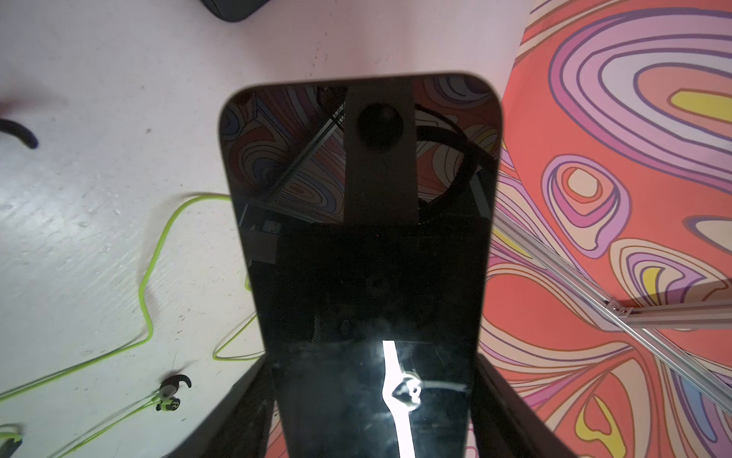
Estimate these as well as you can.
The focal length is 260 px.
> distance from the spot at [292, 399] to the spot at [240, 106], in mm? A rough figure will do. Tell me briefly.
The estimated distance from the spot at [240, 106] to the spot at [292, 399] is 94 millimeters.
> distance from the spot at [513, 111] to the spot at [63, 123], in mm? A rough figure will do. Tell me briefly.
The estimated distance from the spot at [63, 123] to the spot at [513, 111] is 555 millimeters.
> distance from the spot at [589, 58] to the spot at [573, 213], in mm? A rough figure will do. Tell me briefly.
The estimated distance from the spot at [573, 213] to the spot at [589, 58] is 306 millimeters.
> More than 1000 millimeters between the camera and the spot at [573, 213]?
no
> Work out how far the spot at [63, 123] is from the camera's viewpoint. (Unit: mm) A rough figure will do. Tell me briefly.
From where the picture was taken, the spot at [63, 123] is about 97 millimeters away.
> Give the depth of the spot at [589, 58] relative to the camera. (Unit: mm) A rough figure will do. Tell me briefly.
Along the camera's viewing axis, the spot at [589, 58] is 328 millimeters out.
